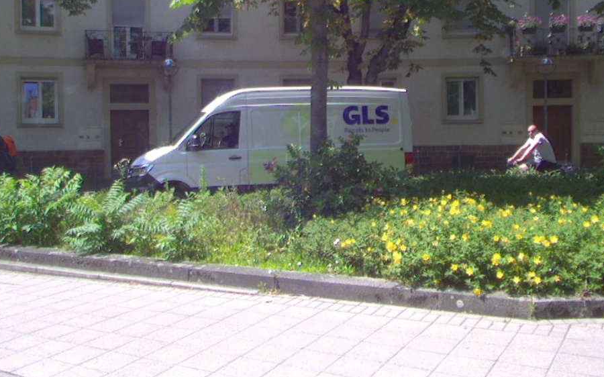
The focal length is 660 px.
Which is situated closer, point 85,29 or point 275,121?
point 275,121

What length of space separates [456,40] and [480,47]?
389 cm

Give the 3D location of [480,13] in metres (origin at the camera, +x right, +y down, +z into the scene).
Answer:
(5.35, -5.06, 19.94)

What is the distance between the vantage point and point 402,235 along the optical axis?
5.83 metres

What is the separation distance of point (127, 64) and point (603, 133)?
55.3 ft

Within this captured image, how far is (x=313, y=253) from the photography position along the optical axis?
21.3ft

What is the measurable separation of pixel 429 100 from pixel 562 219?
1904cm

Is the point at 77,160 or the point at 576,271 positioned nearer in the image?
the point at 576,271

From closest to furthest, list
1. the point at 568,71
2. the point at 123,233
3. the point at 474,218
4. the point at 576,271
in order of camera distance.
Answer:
1. the point at 576,271
2. the point at 474,218
3. the point at 123,233
4. the point at 568,71

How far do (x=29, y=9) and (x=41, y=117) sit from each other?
11.9 feet

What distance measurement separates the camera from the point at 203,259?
6963mm

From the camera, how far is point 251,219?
8.01 m

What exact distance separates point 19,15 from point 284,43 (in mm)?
9214

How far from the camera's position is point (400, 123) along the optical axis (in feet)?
44.1

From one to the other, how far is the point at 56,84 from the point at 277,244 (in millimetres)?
17437

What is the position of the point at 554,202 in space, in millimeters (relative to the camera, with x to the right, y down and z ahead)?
(2595, 133, 7027)

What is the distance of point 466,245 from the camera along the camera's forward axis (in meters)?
5.42

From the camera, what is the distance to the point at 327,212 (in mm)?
7460

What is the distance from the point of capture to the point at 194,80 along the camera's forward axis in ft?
77.0

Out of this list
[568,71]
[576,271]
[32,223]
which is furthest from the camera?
[568,71]

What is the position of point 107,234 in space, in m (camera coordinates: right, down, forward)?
(-2.25, 0.51, 7.51)

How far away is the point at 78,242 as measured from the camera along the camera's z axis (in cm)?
763

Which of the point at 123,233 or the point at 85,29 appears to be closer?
the point at 123,233
